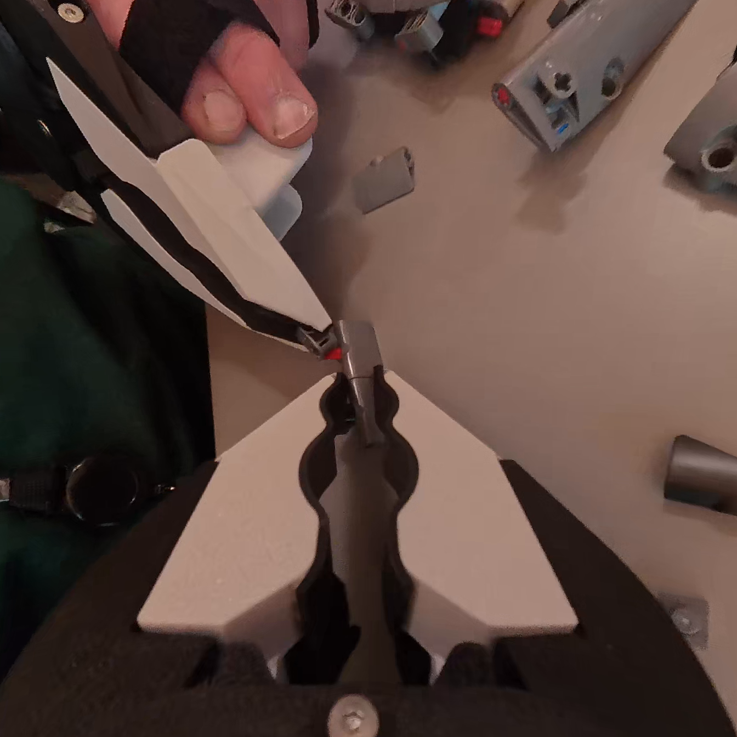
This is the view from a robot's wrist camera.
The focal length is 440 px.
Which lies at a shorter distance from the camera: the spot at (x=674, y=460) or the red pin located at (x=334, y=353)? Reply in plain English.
The nearer one is the spot at (x=674, y=460).

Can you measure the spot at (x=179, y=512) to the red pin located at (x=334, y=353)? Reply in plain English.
Around 87 millimeters.

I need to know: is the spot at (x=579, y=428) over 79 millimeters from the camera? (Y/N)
Y

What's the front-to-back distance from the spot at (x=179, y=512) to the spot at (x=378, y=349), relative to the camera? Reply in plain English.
By about 87 millimeters.

